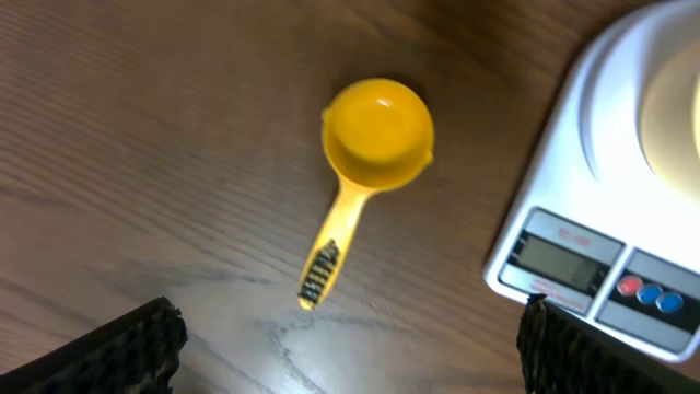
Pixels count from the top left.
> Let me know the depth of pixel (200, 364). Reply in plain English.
The camera is 9.7 in from pixel (200, 364).
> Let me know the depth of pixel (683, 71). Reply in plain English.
The camera is 7.0 in from pixel (683, 71).
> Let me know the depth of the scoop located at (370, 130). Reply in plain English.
The camera is 9.2 in from the scoop located at (370, 130).
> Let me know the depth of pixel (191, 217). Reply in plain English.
The camera is 9.5 in from pixel (191, 217).
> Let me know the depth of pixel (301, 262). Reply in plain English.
The camera is 9.6 in from pixel (301, 262).
